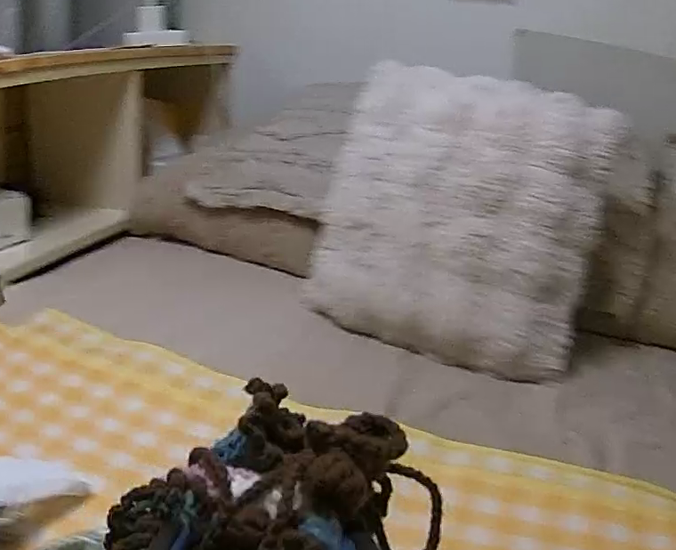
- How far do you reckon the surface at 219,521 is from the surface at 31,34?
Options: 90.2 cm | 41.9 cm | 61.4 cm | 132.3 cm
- 132.3 cm
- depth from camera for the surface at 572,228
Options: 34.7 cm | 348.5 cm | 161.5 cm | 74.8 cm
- 74.8 cm
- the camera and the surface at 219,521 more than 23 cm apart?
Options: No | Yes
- No
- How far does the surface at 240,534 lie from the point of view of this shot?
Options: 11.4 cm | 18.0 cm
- 11.4 cm
